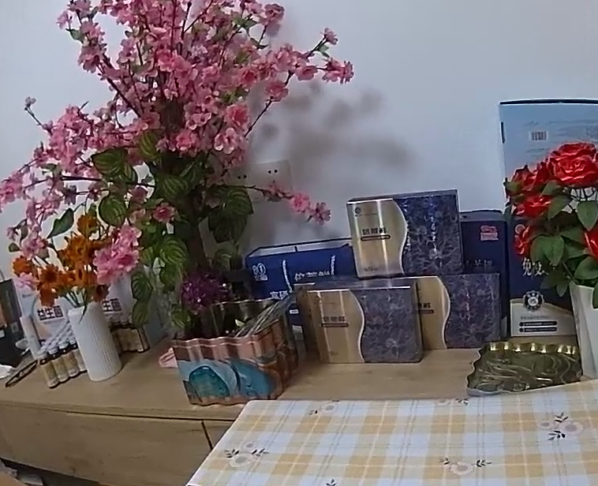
From the camera's point of view, which is nearer: the spot at <564, 121> or the spot at <9, 284>?
the spot at <564, 121>
Of the spot at <324, 170> and the spot at <153, 424>, which sits deeper in the scene?
the spot at <324, 170>
hey which is further back, the spot at <531, 3> or the spot at <277, 232>
the spot at <277, 232>
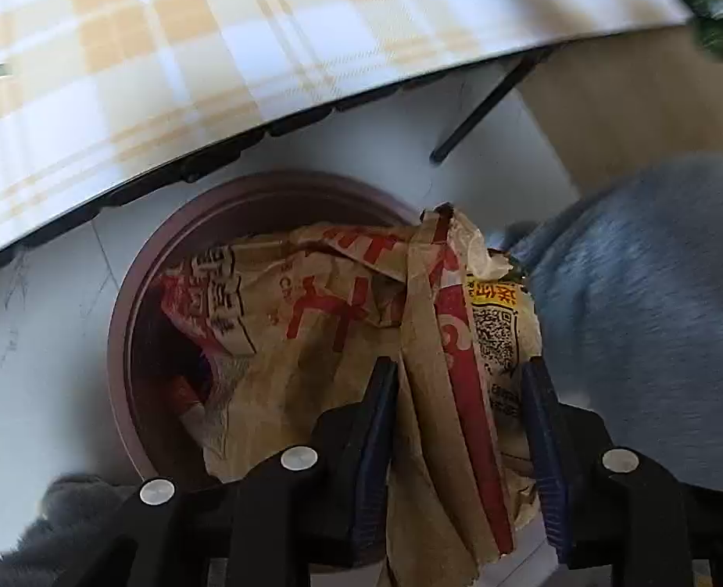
From the camera's point of view, which is nearer: the spot at <51, 309> or the spot at <171, 257>?
the spot at <171, 257>
Of the spot at <549, 184> and the spot at <238, 332>, which sits deeper in the scene?
the spot at <549, 184>
hey which is further back, the spot at <527, 166> or the spot at <427, 549>
the spot at <527, 166>
